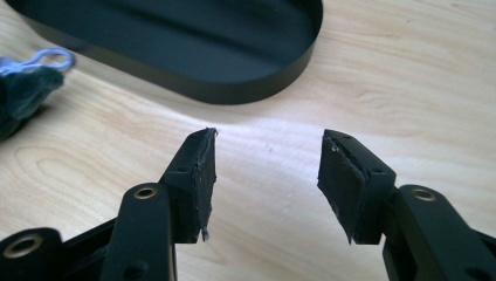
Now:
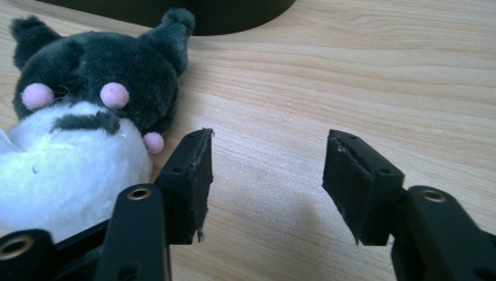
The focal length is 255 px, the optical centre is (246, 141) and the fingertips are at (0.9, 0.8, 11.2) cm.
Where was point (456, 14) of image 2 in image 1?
[455, 97]
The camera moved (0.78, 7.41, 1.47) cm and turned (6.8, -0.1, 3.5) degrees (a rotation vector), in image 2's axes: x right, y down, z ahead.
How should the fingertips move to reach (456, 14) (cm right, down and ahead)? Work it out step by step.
Match in image 1: (455, 97)
Lens distortion: small
With the camera's turn undone = (455, 97) rotated by (-6.8, 0.1, -3.5) degrees = (450, 115)
Shift in y = 115 - 14 = 101 px
Pixels from centre = 115 - 141 = -26 px
Depth = (focal length * move down - pixels from centre * move ahead) / shift = (255 * 7.41 - (-26) * 1.47) / 101 = (1889.55 - (-38.22)) / 101 = 1927.77 / 101 = 19.1 cm
Right of the camera ~ 15.9 cm
Down from the camera ~ -9.6 cm
Offset = (right, down, depth) - fingertips = (15.9, -9.6, 19.1) - (0.9, 0.8, 11.2) = (15.0, -10.4, 7.9) cm
Between the fingers? no
